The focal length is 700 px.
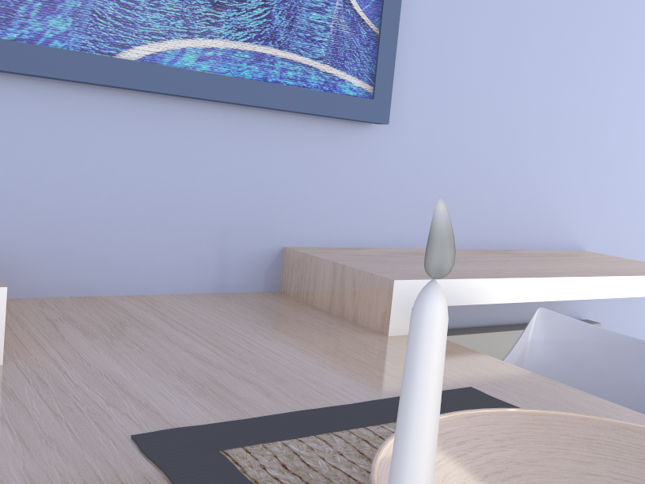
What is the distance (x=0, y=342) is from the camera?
3.52ft

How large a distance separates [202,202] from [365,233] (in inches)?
20.3

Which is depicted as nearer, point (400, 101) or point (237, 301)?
point (237, 301)

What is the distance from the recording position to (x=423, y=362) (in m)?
0.31

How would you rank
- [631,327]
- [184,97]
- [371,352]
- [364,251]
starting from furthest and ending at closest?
[631,327], [364,251], [184,97], [371,352]

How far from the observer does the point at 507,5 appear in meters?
2.20

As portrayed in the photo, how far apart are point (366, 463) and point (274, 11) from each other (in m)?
1.18

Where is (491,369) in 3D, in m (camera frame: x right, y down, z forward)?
(0.32, 0.24, 1.33)

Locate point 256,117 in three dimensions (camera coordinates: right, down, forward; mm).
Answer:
(-167, -316, 1770)

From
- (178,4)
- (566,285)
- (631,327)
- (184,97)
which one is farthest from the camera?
(631,327)

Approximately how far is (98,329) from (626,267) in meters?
1.60

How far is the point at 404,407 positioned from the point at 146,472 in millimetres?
551

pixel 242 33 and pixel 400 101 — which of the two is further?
pixel 400 101

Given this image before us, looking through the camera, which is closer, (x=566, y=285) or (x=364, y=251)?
(x=566, y=285)

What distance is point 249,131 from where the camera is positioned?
1765 mm

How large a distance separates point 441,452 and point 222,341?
26.2 inches

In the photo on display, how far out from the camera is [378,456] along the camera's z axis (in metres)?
0.68

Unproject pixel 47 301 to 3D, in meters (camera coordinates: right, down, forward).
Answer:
(-0.59, 0.13, 1.51)

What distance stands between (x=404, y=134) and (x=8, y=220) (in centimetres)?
110

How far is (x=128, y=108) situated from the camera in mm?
1586

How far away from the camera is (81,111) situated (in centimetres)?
153

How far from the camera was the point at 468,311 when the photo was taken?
2302 mm

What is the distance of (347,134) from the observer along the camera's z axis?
1931mm
